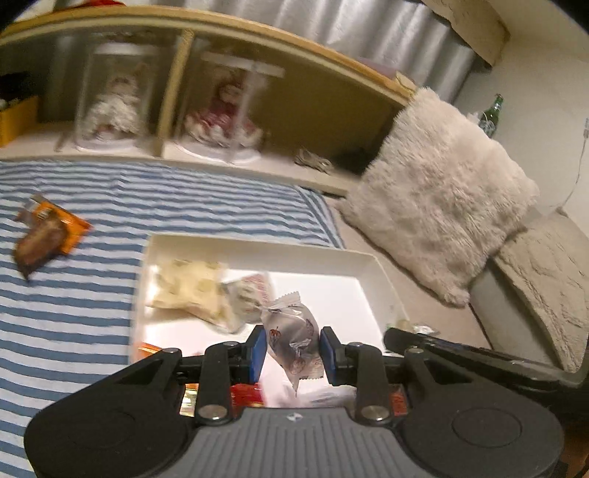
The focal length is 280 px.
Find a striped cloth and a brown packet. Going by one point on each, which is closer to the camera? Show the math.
Striped cloth: at (64, 324), depth ~ 20.5 cm
Brown packet: at (291, 327), depth ~ 13.8 cm
Compare the depths: 13.8 < 20.5
Closer to the camera: brown packet
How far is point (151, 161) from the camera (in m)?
0.437
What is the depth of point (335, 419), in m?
0.059
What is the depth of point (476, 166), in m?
0.421
